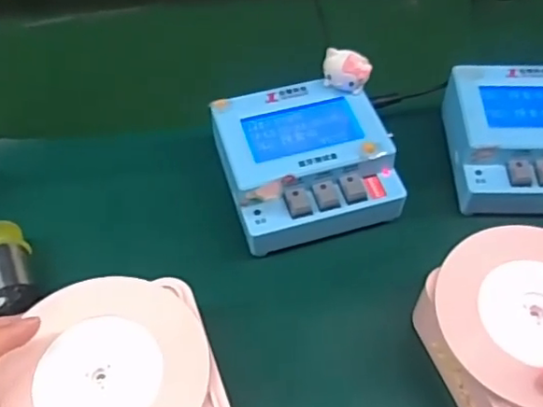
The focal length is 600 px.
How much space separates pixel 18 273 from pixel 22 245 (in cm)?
2.3

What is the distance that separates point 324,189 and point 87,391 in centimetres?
17.3

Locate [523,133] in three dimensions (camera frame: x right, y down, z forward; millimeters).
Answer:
(160, -45, 371)

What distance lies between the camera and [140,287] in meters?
0.311

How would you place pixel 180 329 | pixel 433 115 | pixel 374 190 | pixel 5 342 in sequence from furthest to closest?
pixel 433 115
pixel 374 190
pixel 180 329
pixel 5 342

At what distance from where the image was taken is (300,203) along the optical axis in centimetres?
35.9

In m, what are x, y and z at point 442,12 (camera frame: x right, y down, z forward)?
(0.161, -0.180, 0.554)

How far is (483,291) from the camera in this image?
11.93 inches

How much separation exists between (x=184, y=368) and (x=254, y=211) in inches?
4.35

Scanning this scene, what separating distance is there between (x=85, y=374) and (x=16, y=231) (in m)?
0.126

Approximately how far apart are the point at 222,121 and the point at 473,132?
15.9 cm

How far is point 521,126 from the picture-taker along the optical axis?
0.377m

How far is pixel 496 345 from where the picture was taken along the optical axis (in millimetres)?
286

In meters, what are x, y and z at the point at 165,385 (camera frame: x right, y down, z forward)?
(-0.049, 0.085, 0.280)

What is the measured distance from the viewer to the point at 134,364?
0.288m

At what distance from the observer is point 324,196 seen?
361 millimetres

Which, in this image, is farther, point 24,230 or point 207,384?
point 24,230

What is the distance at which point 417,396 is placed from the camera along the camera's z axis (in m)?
0.327

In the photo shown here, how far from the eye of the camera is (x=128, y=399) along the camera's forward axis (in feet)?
0.911

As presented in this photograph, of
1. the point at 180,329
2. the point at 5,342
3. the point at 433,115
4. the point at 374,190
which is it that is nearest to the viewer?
the point at 5,342

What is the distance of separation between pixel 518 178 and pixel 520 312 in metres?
0.101
